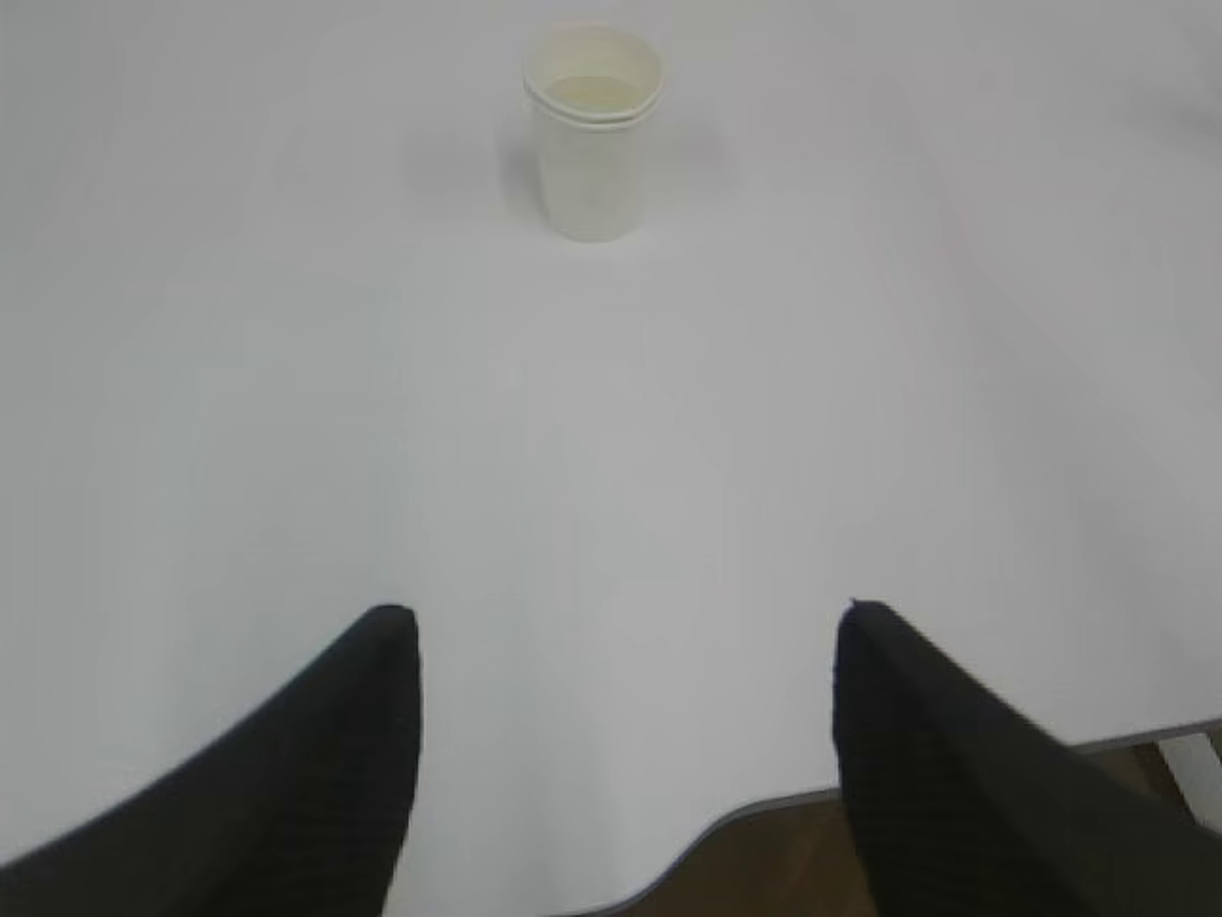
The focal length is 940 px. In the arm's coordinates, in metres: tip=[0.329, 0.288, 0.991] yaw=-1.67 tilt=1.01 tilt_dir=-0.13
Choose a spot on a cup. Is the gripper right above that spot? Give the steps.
Cup: pixel (592, 130)
Spot straight below the gripper: below the image
Gap right in the image ≈ -0.005 m
Gap up in the image ≈ 0.327 m
Image right, in the arm's axes = (cos(yaw), sin(yaw)) = (cos(-1.67), sin(-1.67)) = (-0.099, -0.995)
Image up, in the arm's axes = (-sin(yaw), cos(yaw)) = (0.995, -0.099)
Move = gap right × image right + gap up × image up = -0.005 × (-0.099, -0.995) + 0.327 × (0.995, -0.099) = (0.326, -0.027) m
New position = tip + move = (0.329, 0.288) + (0.326, -0.027) = (0.655, 0.261) m
Distance to move = √(0.326² + (-0.027)²) = 0.327 m
Lined up (within 0.02 m)? 0.327 ≥ 0.02, so no
